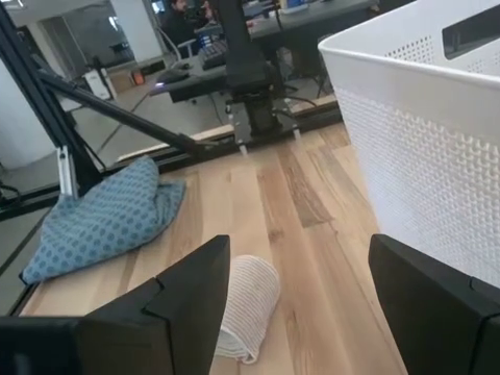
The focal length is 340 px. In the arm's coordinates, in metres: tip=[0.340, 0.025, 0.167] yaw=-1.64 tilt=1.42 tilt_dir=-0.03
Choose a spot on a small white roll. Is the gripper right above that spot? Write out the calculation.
Small white roll: at (252, 277)
Where the gripper would land: below the image
Gap right in the image ≈ -0.059 m
Gap up in the image ≈ 0.142 m
Image right, in the arm's axes = (cos(yaw), sin(yaw)) = (cos(-1.64), sin(-1.64)) = (-0.069, -0.998)
Image up, in the arm's axes = (-sin(yaw), cos(yaw)) = (0.998, -0.069)
Move = gap right × image right + gap up × image up = -0.059 × (-0.069, -0.998) + 0.142 × (0.998, -0.069) = (0.146, 0.049) m
New position = tip + move = (0.340, 0.025) + (0.146, 0.049) = (0.486, 0.074) m
Length of the move = √(0.146² + 0.049²) = 0.154 m
Lined up (within 0.02 m)? 0.154 ≥ 0.02, so no
